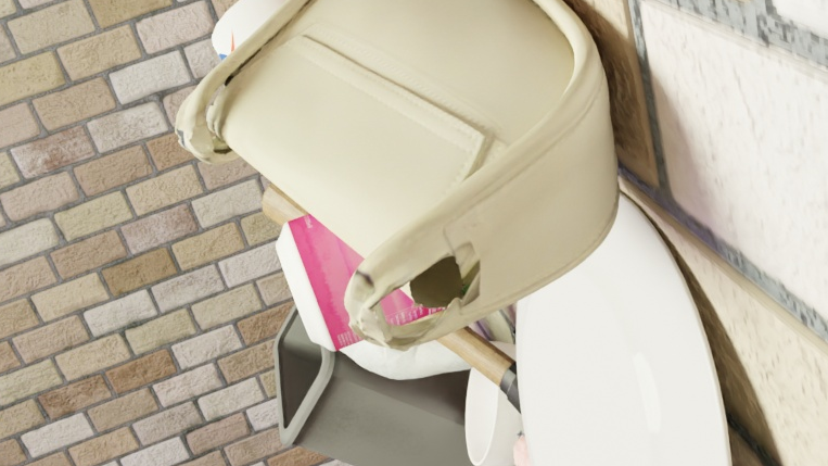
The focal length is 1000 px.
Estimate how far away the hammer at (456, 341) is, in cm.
73.8
